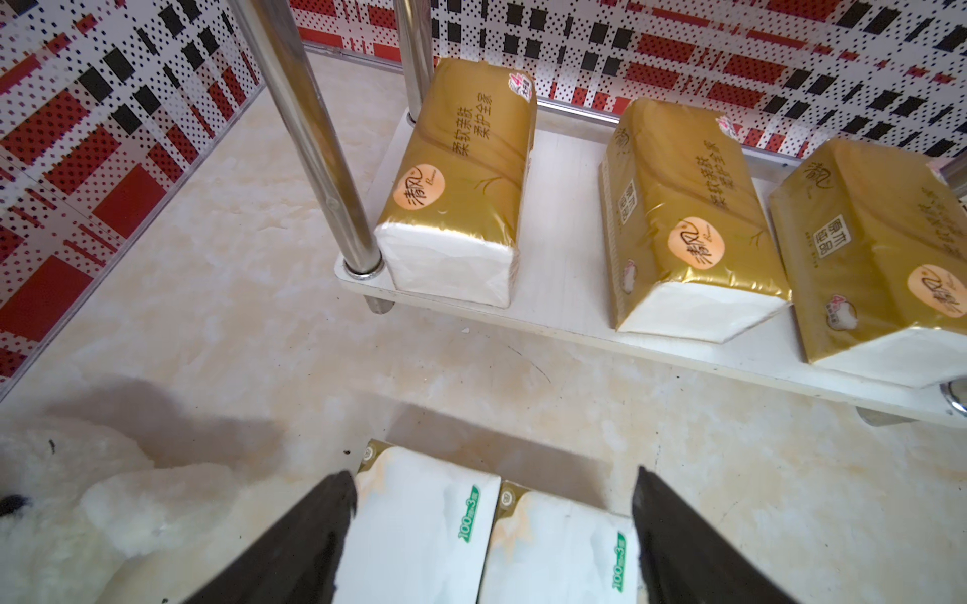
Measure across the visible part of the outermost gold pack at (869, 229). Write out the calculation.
Physical size ≈ 16.4 cm
Edge pixels: (869, 143), (869, 376)
Size in the image = 376 - 143 = 233 px
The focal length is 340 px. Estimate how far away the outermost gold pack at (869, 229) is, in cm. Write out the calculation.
Depth = focal length × physical size / size in the image = 340 × 16.4 / 233 = 23.9 cm
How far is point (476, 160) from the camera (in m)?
0.200
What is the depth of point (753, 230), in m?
0.201
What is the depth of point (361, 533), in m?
0.193
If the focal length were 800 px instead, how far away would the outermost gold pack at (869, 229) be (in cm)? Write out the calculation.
Depth = focal length × physical size / size in the image = 800 × 16.4 / 233 = 56.3 cm
